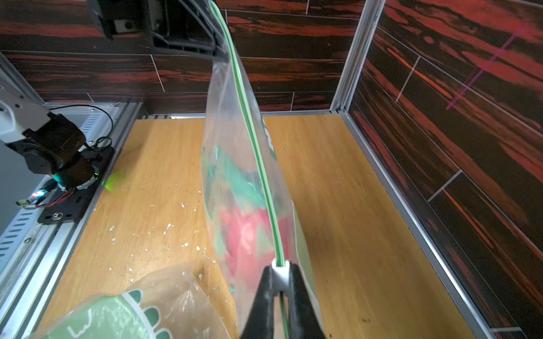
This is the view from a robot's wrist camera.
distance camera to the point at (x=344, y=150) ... 59.9 cm
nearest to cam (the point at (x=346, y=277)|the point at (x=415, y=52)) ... the point at (x=346, y=277)
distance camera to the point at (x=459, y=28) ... 35.3 cm
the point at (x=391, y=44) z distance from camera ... 51.1 cm
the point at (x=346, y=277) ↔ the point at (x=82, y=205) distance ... 56.0 cm
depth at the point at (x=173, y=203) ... 43.7 cm
